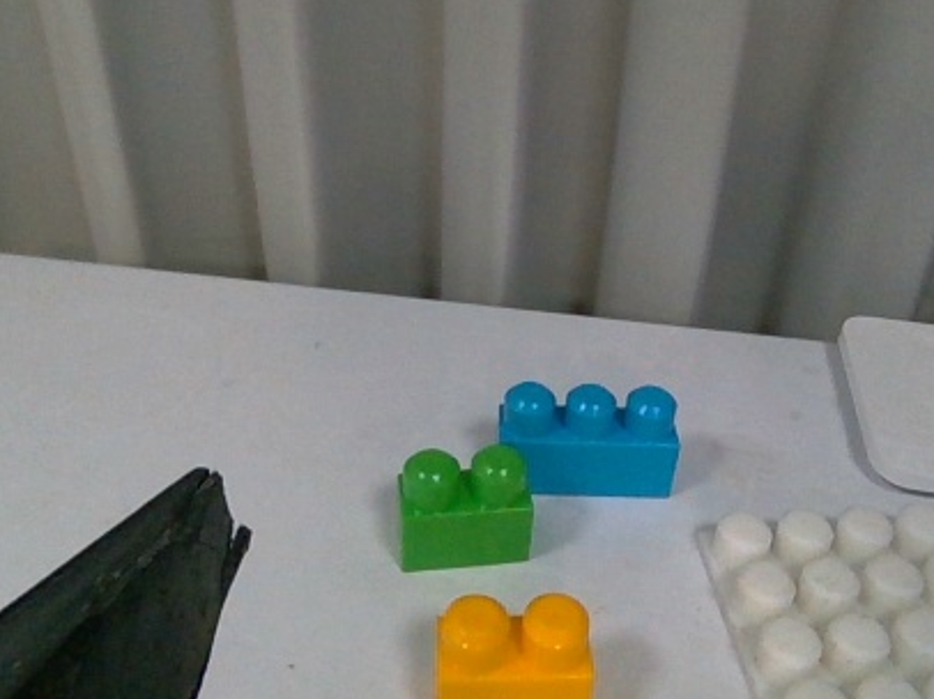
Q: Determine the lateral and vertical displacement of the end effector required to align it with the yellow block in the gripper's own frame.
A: You'd go 8 mm left and 233 mm down.
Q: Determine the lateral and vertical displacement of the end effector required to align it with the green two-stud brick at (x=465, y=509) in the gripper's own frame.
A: You'd go 32 mm left and 226 mm down.
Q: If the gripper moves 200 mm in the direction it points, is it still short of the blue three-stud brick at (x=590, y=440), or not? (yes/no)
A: yes
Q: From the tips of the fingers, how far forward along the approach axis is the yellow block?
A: Looks like 172 mm.
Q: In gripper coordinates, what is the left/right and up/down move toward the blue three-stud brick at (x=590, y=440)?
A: You'd move 32 mm right and 226 mm down.
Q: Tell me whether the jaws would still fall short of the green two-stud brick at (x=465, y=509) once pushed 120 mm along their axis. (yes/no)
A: yes
